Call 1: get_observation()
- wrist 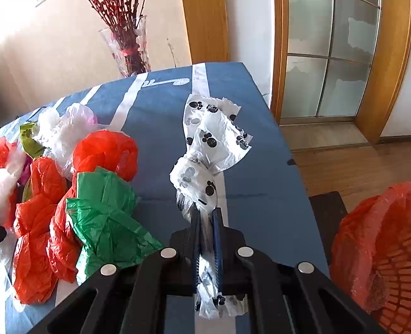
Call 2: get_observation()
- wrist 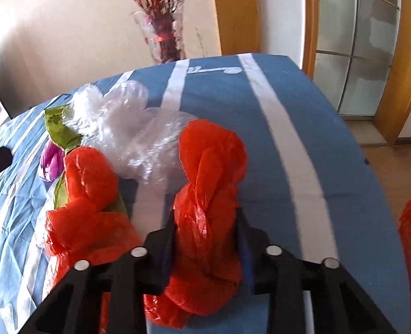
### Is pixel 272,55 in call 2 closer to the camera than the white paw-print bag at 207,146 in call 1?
nope

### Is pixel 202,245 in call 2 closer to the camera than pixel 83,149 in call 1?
yep

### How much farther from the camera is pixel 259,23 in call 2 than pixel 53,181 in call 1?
418 millimetres

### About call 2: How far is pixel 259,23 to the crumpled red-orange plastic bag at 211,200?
768 millimetres

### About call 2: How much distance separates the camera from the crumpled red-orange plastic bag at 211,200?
104 millimetres

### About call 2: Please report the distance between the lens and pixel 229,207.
107 millimetres

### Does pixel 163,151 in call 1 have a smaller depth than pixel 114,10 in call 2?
yep

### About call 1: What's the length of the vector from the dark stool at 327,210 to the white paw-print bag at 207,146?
429 millimetres

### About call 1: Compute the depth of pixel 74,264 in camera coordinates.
114 millimetres

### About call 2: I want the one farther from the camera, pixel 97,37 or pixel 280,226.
pixel 97,37

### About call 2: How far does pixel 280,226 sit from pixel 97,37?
931 millimetres

